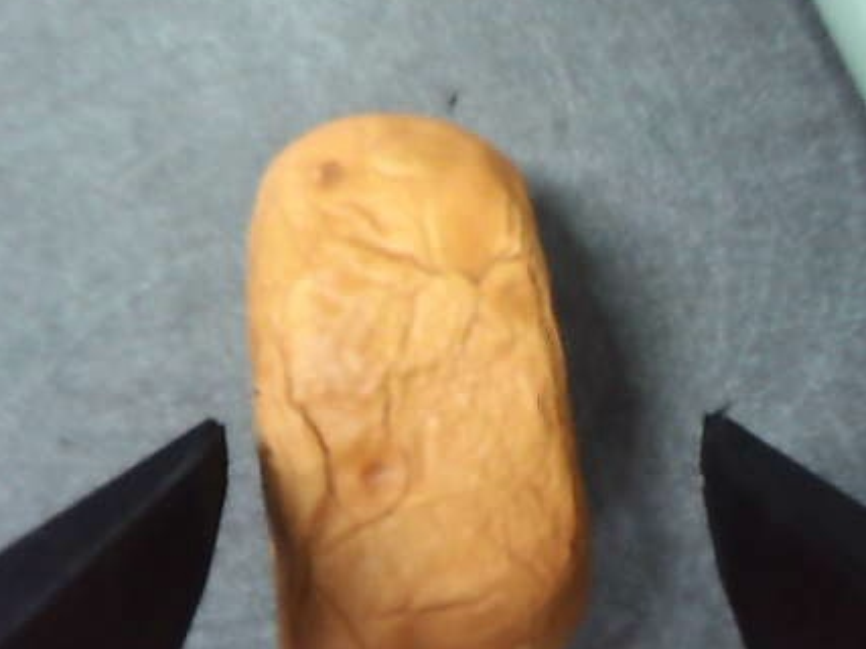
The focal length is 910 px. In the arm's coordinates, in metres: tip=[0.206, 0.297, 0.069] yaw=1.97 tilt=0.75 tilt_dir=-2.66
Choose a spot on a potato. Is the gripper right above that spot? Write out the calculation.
Potato: at (416, 414)
Where the gripper would land: (469, 447)
Gap right in the image ≈ -0.007 m
Gap up in the image ≈ 0.003 m
Image right, in the arm's axes = (cos(yaw), sin(yaw)) = (cos(1.97), sin(1.97)) = (-0.389, 0.921)
Image up, in the arm's axes = (-sin(yaw), cos(yaw)) = (-0.921, -0.389)
Move = gap right · image right + gap up · image up = -0.007 · (-0.389, 0.921) + 0.003 · (-0.921, -0.389) = (0.000, -0.008) m
New position = tip + move = (0.206, 0.297) + (0.000, -0.008) = (0.206, 0.289) m
Length of the move = √(0.000² + (-0.008)²) = 0.008 m
Lined up (within 0.02 m)? 0.008 < 0.02, so yes
